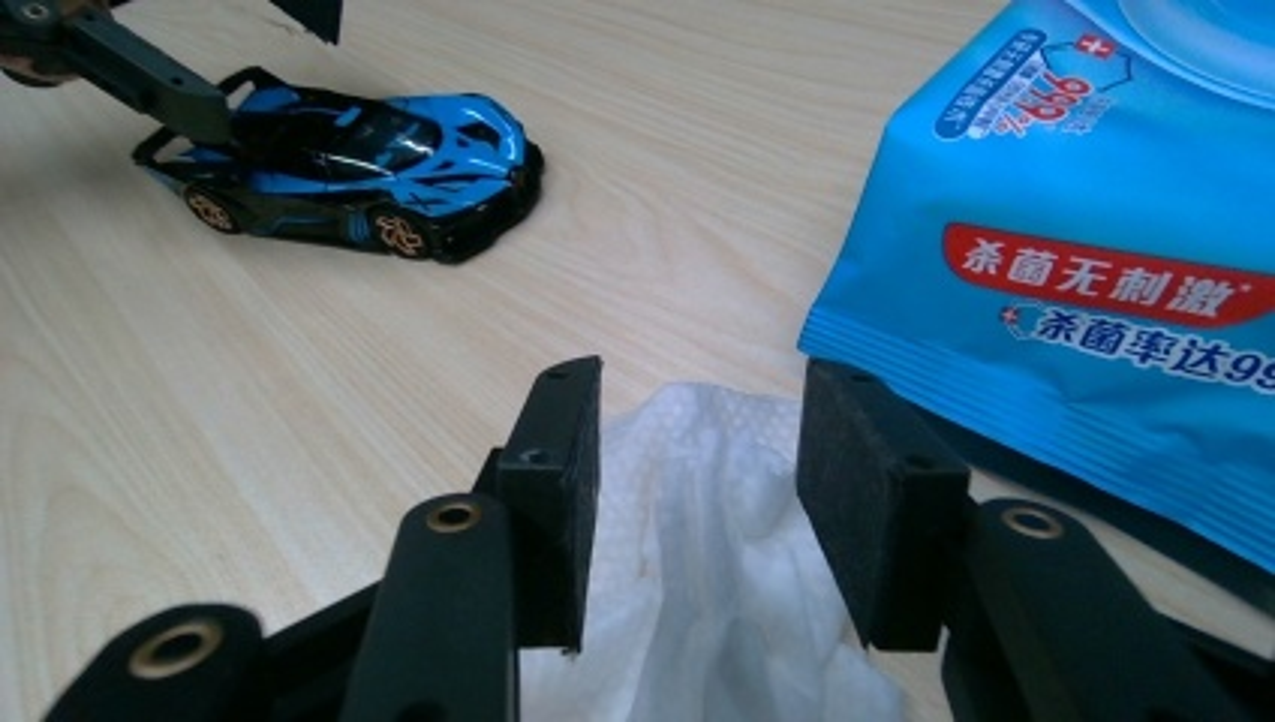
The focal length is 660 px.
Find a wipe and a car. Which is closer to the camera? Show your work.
Wipe: pixel (1047, 293), depth ≈ 11.6 cm
Car: pixel (401, 175), depth ≈ 22.2 cm
Compare the depths: 11.6 < 22.2
Answer: wipe
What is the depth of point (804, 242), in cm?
20.2
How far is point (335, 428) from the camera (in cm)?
18.3
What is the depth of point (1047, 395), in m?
0.12
